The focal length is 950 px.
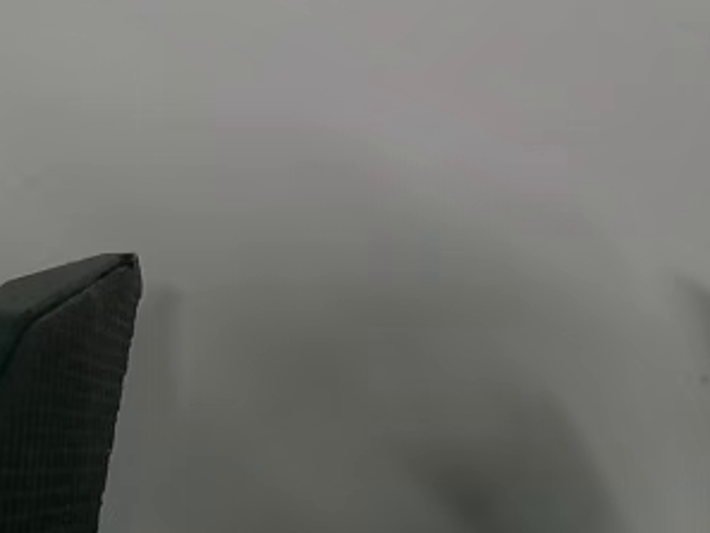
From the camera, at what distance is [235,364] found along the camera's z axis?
4.61 inches

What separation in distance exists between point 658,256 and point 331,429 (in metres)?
0.051

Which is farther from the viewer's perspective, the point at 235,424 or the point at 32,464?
the point at 235,424

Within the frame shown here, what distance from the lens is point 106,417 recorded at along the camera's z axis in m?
0.091

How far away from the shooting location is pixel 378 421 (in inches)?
4.50

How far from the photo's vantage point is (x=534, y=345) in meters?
0.120

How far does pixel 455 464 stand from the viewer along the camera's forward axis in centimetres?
11.2

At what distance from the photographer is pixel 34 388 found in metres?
0.073

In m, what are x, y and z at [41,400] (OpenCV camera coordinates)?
(-0.025, 0.010, 0.075)

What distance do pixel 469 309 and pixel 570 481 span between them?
0.025 meters

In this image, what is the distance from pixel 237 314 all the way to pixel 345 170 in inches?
1.08

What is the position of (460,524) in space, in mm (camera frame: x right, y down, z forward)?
(12, 29, 108)

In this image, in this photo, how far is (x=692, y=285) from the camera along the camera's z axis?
0.409ft

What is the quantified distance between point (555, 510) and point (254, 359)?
0.040m

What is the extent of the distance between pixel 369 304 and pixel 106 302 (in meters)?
0.040

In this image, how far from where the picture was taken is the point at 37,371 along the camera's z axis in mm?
74

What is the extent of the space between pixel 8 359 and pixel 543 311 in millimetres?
73

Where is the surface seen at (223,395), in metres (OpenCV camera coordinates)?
(-0.016, 0.015, 0.115)

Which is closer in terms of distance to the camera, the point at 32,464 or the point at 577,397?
the point at 32,464

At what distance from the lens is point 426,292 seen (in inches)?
4.86
